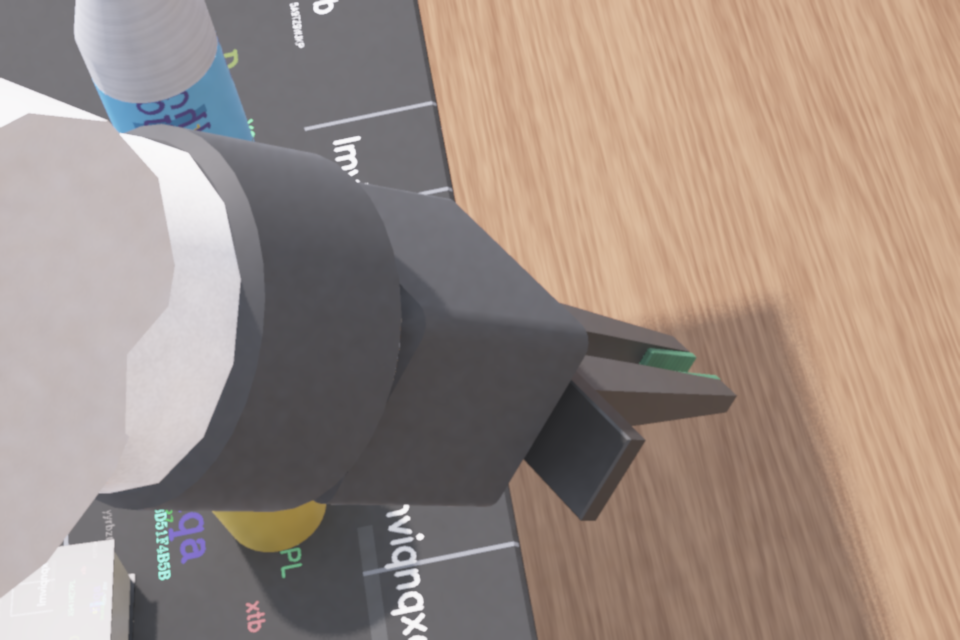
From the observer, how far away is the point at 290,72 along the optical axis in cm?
102.4

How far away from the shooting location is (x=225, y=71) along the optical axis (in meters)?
0.893

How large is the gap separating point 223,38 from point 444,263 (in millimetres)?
672

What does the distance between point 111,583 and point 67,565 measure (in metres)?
0.023

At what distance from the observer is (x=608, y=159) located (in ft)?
5.881

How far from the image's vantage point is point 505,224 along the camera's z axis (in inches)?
69.49

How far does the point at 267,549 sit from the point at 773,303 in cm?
89.9

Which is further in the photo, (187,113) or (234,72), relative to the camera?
(234,72)

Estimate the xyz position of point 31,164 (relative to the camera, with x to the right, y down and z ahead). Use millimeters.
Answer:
(-66, -23, 285)

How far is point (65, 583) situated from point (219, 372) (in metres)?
0.512

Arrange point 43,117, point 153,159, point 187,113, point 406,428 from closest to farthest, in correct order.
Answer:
point 43,117 → point 153,159 → point 406,428 → point 187,113

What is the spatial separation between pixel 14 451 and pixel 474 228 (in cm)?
14.9

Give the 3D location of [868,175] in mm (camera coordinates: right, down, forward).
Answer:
(351, -130, 1741)

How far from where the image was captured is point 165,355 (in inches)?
13.05

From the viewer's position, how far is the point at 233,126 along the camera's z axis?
0.909 meters

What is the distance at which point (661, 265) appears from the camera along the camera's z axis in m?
1.715

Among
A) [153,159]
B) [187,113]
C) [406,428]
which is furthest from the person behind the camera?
[187,113]

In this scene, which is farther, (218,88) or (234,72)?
(234,72)

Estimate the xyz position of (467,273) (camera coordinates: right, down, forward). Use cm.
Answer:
(-0.3, -1.0, 40.3)

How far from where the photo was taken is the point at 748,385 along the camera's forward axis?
1.631 metres

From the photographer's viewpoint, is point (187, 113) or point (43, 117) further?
point (187, 113)

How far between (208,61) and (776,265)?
0.914 meters

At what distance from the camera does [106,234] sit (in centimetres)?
30.8
